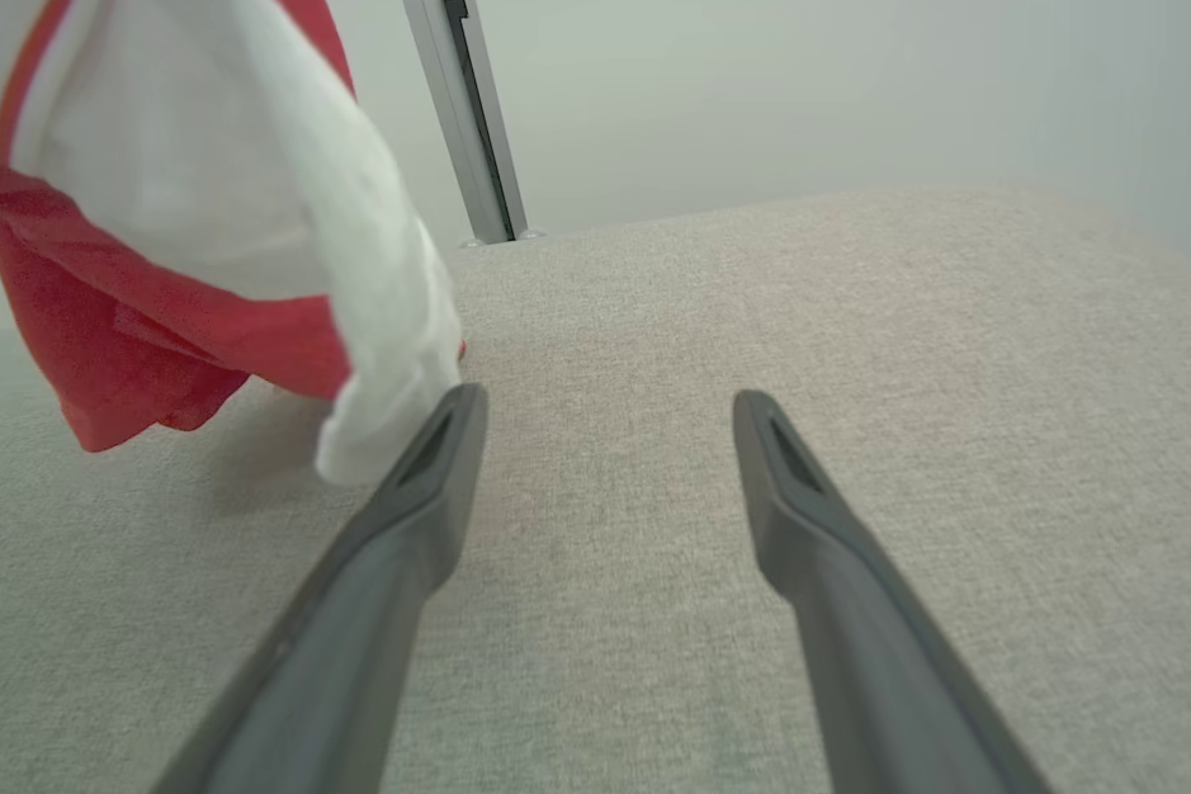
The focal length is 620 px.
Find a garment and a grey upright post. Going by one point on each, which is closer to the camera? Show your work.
Garment: at (151, 176), depth ≈ 11.1 cm
Grey upright post: at (455, 88), depth ≈ 64.5 cm
Comparison: 11.1 < 64.5
Closer to the camera: garment
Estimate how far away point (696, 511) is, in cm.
21.3
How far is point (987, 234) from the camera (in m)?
0.350
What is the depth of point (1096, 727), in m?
0.151
